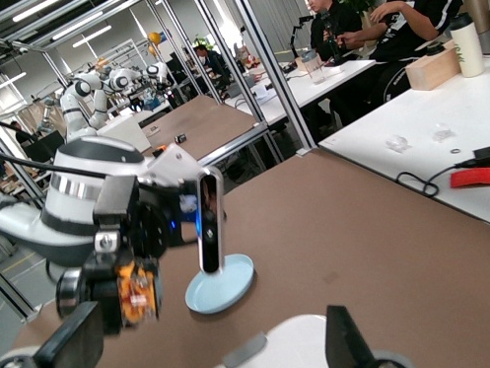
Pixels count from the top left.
Query: sideways move needed to align with the box at (291, 351)? Round it. Write numbers in words.
Result: Right seven centimetres.
Query: How far back from the lens is the box at (291, 351)? Round it. Write numbers in words.
Result: Forty-seven centimetres.
Query: Work out whether, in its camera frame, the gripper shifts up or down to point straight at the box at (291, 351).
Result: Down.
